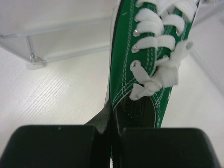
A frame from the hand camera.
The green shoe seen at column 150, row 45 has a depth from the camera of 4.2 inches.
Seen from the camera, point column 165, row 24 lies at a depth of 4.4 inches.
In this image, the depth of point column 146, row 123 is roughly 4.6 inches.
From point column 198, row 93 to point column 1, row 59 it is 21.7 inches.
